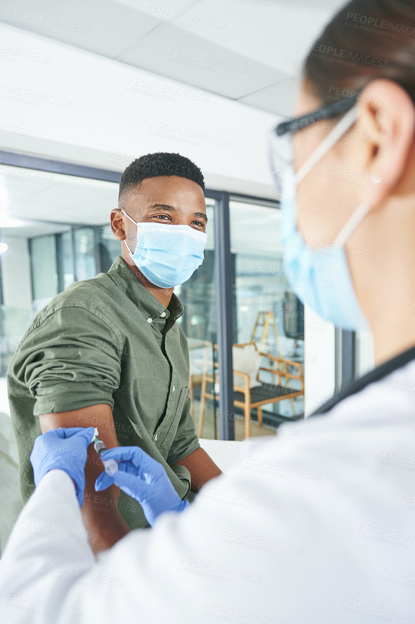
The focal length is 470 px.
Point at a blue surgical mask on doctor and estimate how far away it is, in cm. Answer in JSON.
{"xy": [321, 261], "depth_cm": 41.9}
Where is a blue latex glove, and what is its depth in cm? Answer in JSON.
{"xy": [141, 481], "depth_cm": 60.5}
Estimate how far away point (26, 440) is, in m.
0.768
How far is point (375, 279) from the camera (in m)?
0.359
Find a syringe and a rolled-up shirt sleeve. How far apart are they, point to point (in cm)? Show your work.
Syringe: at (106, 462), depth ≈ 60.9 cm
Rolled-up shirt sleeve: at (71, 360), depth ≈ 66.3 cm
Difference across the image ≈ 14.1 cm
Depth difference = 66.3 - 60.9 = 5.4 cm
Straight-line distance = sqrt(difference across the image^2 + depth difference^2) = sqrt(14.1^2 + 5.4^2) = 15.1 cm
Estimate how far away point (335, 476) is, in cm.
30.5
